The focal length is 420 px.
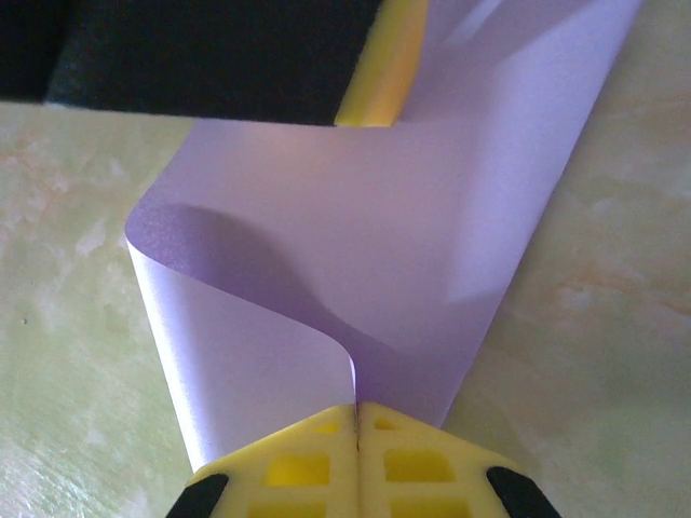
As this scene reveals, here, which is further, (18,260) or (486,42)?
(18,260)

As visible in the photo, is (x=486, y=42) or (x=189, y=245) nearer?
(x=486, y=42)

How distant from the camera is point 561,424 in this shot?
0.090 metres

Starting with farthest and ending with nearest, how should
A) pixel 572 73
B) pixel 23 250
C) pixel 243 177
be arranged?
1. pixel 23 250
2. pixel 243 177
3. pixel 572 73

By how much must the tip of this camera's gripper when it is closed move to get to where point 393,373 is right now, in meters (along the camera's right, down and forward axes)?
(0.009, -0.009, 0.007)

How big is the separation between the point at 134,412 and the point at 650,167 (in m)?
0.149

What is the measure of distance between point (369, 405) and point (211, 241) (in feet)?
0.209

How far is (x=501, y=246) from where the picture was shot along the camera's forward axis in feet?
0.312

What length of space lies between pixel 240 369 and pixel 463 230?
68 millimetres

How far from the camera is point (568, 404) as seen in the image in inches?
3.56

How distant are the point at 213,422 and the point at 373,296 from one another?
0.057 meters

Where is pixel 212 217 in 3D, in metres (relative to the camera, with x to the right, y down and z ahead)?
(-0.039, -0.012, 0.119)

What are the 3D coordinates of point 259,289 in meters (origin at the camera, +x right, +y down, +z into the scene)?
(-0.024, 0.008, 0.112)

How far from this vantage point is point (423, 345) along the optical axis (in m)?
0.098

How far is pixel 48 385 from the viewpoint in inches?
5.35

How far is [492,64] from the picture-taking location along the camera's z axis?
0.314 feet

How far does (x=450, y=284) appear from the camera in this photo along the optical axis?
97mm

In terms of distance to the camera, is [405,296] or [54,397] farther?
[54,397]

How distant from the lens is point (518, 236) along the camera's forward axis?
0.095m

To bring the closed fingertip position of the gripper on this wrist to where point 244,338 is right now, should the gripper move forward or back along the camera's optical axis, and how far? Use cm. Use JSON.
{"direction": "forward", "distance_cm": 2.0}

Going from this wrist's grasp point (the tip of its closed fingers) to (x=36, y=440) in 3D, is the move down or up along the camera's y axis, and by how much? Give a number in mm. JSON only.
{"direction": "down", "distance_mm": 23}

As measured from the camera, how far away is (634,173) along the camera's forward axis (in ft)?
0.295

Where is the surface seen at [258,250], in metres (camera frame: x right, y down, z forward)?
(-0.024, -0.002, 0.113)

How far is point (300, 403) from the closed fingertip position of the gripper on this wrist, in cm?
2.0

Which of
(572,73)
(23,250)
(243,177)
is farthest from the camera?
(23,250)

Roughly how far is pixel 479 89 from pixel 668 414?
8.0 cm

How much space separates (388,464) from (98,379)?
0.340 ft
